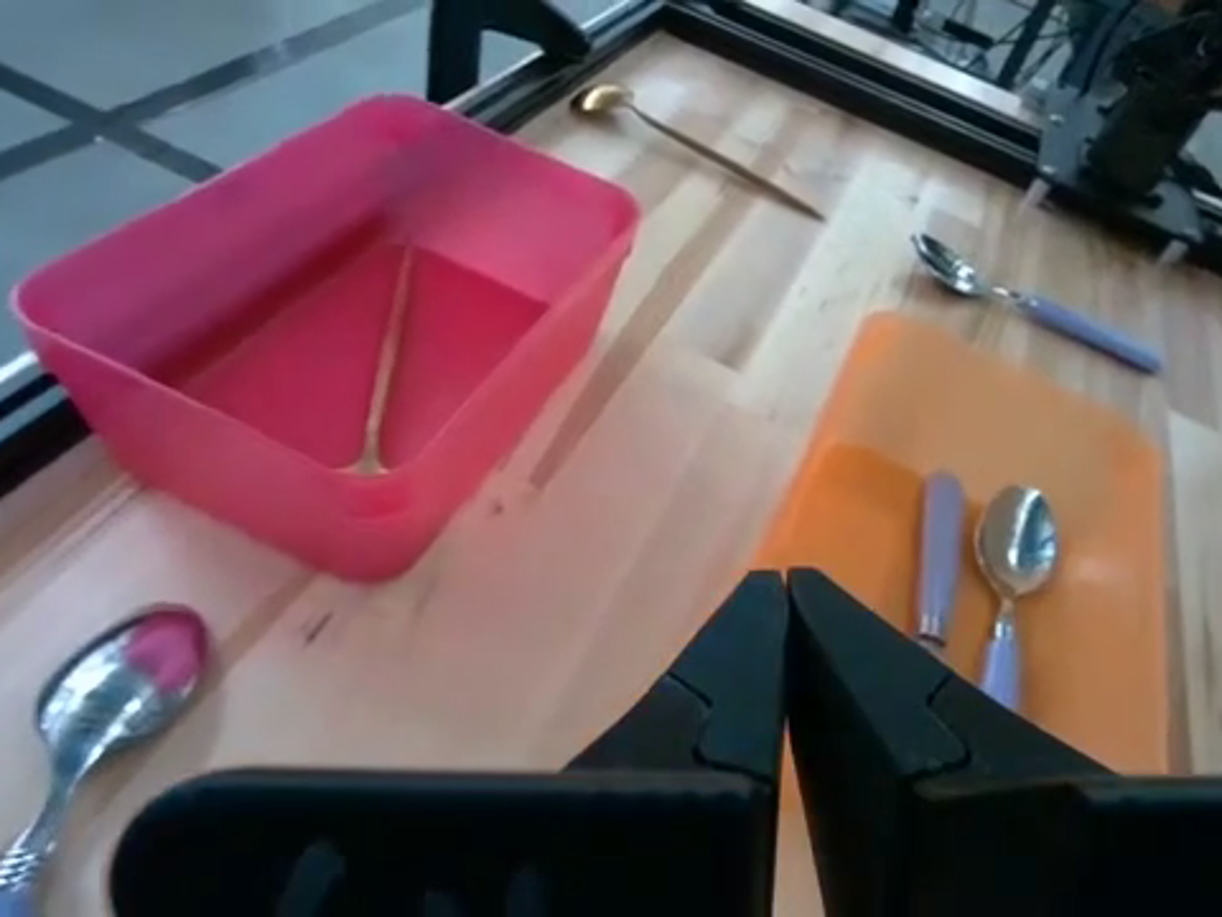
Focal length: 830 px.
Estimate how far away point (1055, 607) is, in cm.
33.4
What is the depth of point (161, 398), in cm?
21.9
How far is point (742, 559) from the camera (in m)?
0.318
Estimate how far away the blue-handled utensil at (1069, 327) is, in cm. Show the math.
Physical size: about 15.9 cm
Edge pixels: (917, 252), (1159, 371)
Size in pixels = sqrt((1159 - 917)^2 + (371 - 252)^2) = 270 px
Depth = focal length * physical size / size in pixels = 830 * 15.9 / 270 = 48.9 cm
